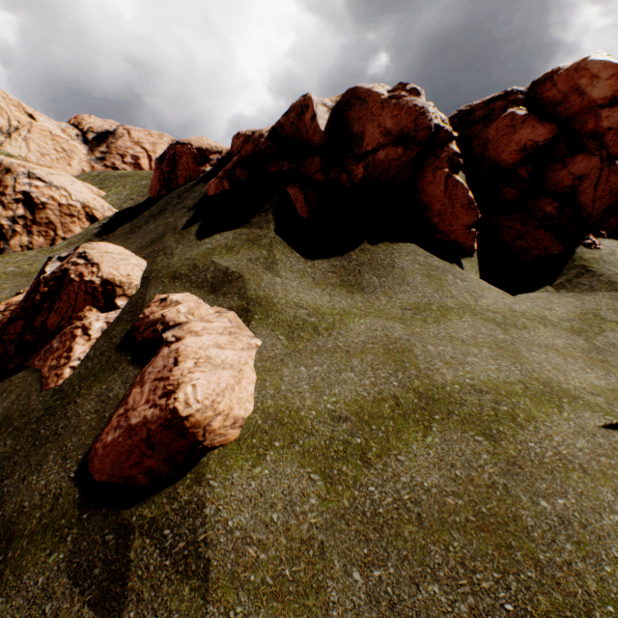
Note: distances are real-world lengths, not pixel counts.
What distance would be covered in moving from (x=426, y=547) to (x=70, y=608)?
4735 millimetres

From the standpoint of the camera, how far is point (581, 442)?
557 centimetres

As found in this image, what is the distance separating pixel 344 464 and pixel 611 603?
3.63 m

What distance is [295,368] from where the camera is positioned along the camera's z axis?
21.4 ft

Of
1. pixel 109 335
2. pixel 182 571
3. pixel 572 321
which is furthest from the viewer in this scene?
pixel 572 321

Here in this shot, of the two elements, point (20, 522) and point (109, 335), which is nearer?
point (20, 522)

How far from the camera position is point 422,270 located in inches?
401

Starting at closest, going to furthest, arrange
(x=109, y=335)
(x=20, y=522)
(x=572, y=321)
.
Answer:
1. (x=20, y=522)
2. (x=109, y=335)
3. (x=572, y=321)

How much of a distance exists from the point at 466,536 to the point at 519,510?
3.07 ft

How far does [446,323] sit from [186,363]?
6.60 m

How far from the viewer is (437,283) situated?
32.7 ft

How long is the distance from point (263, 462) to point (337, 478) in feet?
3.99

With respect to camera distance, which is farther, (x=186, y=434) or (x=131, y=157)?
(x=131, y=157)

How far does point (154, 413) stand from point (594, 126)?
69.2ft

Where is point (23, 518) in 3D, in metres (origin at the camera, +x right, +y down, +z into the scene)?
(-4.57, 3.35, 4.95)

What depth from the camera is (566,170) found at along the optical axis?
1498cm

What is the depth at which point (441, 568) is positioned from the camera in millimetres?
4195

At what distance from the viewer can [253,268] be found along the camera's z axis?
29.9 ft

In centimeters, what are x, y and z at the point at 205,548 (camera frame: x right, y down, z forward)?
(-136, 315, 405)

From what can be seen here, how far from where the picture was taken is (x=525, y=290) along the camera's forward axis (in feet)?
41.2

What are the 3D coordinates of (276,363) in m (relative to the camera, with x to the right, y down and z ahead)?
(-0.69, 1.16, 6.57)

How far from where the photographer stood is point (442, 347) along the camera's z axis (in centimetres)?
719

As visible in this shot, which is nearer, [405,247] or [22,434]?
[22,434]
